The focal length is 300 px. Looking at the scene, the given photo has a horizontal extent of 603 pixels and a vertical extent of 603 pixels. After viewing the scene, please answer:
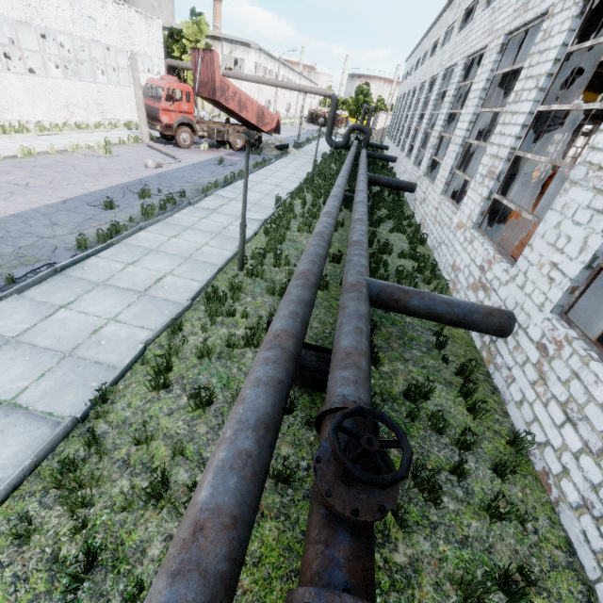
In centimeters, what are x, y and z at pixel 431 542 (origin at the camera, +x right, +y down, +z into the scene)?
(153, 285, 357)

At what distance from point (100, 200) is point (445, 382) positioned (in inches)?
481

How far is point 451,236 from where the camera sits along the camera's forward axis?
1022cm

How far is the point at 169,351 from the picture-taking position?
511 cm

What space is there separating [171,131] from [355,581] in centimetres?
2374

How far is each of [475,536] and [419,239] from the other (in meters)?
10.6

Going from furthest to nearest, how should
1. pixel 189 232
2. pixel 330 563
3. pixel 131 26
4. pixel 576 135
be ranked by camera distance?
pixel 576 135 → pixel 131 26 → pixel 189 232 → pixel 330 563

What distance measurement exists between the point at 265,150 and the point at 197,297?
22826mm

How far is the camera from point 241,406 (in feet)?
10.6

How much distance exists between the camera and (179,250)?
8586 mm

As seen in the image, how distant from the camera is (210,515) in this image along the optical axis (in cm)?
233

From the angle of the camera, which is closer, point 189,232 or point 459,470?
point 459,470

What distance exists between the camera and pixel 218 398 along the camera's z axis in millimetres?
4734

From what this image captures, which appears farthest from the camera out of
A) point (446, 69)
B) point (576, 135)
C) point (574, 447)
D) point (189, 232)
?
point (576, 135)

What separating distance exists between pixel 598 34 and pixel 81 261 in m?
13.1

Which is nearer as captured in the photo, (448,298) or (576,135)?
(448,298)

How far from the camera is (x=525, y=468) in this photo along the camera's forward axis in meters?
4.59

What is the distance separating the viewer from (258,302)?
707 cm

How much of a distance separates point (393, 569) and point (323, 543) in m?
1.63

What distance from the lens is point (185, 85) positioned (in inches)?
752

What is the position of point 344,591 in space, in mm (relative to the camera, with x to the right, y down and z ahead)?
(291, 1965, 2045)

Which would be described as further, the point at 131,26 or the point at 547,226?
the point at 131,26

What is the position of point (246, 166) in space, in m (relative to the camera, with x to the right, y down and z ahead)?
(-1.23, -3.01, 6.72)
